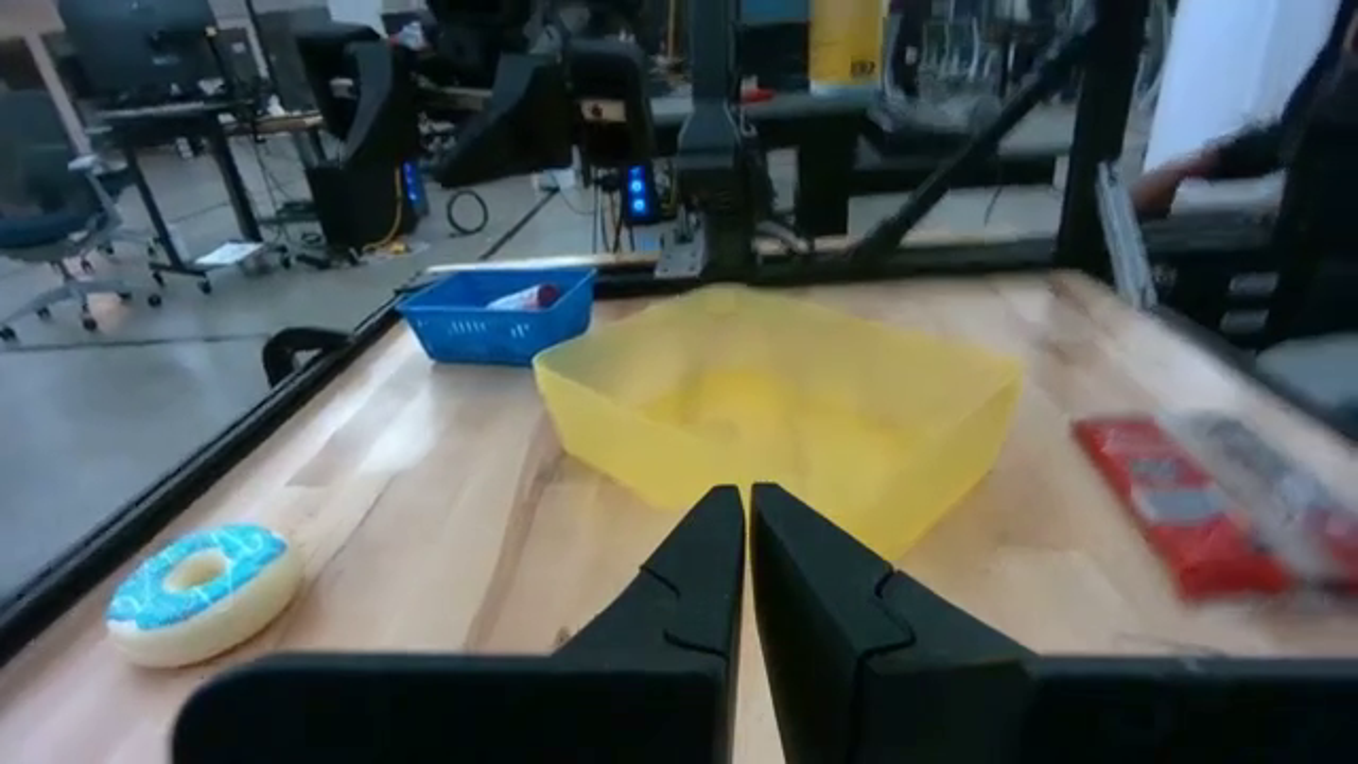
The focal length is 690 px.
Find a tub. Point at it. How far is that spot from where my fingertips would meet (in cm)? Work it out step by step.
Where the fingertips would meet: pixel (748, 508), depth ≈ 11.0 cm
Tub: pixel (775, 414), depth ≈ 49.6 cm
Forward = object depth - fingertip depth = 49.6 - 11.0 = 38.6 cm
Right of the fingertips ≈ 5.5 cm
Down from the fingertips ≈ 0.1 cm
Total distance = √(forward² + right² + down²) = √(38.6² + 5.5² + 0.1²) = 39.0 cm
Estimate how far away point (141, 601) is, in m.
0.325
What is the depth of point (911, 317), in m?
0.639
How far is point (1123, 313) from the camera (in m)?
0.611
